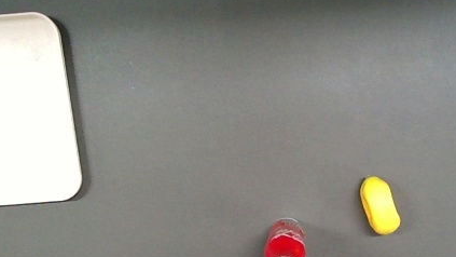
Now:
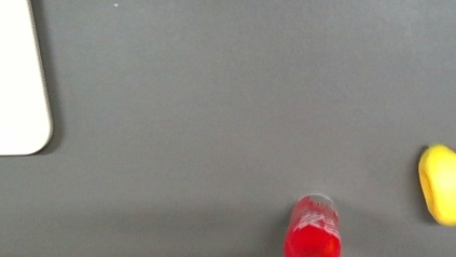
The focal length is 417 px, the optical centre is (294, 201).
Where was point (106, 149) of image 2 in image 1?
[124, 193]
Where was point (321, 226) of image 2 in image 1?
[290, 235]
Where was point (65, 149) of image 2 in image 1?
[91, 195]
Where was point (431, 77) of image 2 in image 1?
[363, 129]
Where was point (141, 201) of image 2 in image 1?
[152, 232]
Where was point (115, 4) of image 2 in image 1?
[132, 87]
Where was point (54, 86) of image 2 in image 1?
[84, 148]
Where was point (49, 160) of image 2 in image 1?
[77, 204]
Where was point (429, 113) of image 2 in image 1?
[364, 155]
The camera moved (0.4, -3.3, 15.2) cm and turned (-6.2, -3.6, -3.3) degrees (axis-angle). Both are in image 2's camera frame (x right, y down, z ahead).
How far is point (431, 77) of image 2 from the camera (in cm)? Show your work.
Same point in image 1: (363, 129)
Lens distortion: small
Without the rotation = (363, 129) rotated by (6.2, 3.6, 3.3) degrees = (398, 85)
Parallax in x = 398 - 431 = -33 px
Pixels from centre = 398 - 294 = 104 px
Depth = (focal length * move right - pixels from centre * move ahead) / parallax = (417 * 0.4 - 104 * 15.2) / (-33) = (166.8 - 1580.8) / (-33) = -1414 / (-33) = 42.8 cm
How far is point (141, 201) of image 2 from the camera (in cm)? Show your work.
Same point in image 1: (152, 232)
Lens distortion: small
Without the rotation = (152, 232) rotated by (6.2, 3.6, 3.3) degrees = (181, 179)
Parallax in x = 181 - 141 = 40 px
Pixels from centre = 181 - 294 = -113 px
Depth = (focal length * move right - pixels from centre * move ahead) / parallax = (417 * 0.4 - (-113) * 15.2) / 40 = (166.8 - (-1717.6)) / 40 = 1884.4 / 40 = 47.1 cm
